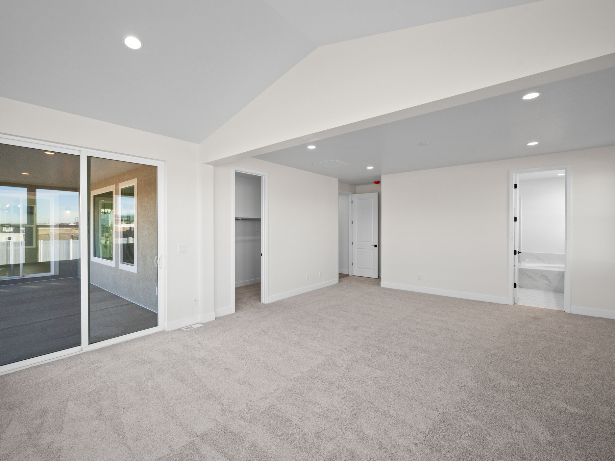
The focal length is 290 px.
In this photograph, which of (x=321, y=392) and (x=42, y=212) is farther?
(x=42, y=212)

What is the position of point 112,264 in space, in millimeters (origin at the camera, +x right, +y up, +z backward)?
(-2378, -411, -3451)

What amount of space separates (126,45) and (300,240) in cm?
434

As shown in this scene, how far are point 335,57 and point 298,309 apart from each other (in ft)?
12.2

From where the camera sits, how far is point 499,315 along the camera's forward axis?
4.70 metres

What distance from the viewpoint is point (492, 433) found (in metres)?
2.01

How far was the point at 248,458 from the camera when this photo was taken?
1747 mm

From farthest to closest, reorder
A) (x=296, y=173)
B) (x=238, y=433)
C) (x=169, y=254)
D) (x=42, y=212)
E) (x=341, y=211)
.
(x=341, y=211) > (x=296, y=173) > (x=169, y=254) > (x=42, y=212) > (x=238, y=433)

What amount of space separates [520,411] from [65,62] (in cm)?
454

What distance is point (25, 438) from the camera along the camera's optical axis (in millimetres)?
1860

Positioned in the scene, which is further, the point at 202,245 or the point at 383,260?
the point at 383,260

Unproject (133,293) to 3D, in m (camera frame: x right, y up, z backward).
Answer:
(-2.27, -0.82, -3.69)

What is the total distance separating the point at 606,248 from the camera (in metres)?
4.61

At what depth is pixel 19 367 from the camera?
276cm

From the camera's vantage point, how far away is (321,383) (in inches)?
103

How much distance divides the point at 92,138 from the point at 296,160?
3.05 metres

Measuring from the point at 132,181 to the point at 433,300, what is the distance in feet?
17.7

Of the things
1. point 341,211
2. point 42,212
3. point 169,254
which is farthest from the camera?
point 341,211

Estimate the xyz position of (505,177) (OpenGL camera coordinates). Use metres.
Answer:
(3.58, 0.96, -5.41)

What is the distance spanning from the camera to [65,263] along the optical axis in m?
3.06

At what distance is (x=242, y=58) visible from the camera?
2.65 meters

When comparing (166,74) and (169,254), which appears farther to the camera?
(169,254)

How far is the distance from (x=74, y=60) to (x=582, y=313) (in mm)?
7281
